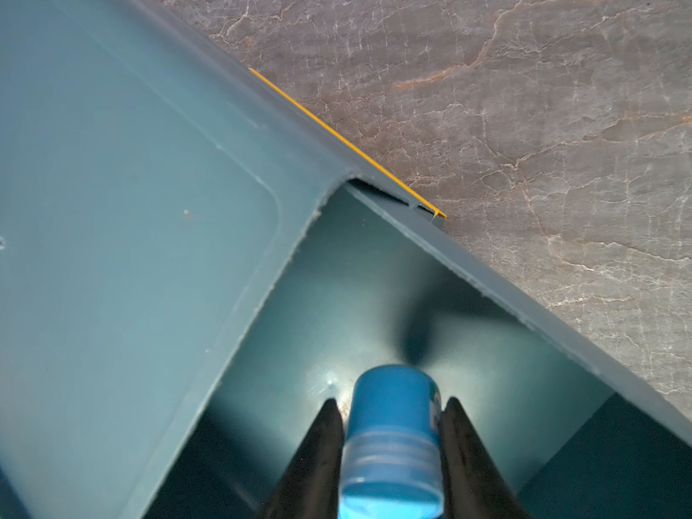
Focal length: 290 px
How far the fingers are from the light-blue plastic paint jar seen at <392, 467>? Close to 2.9 cm.
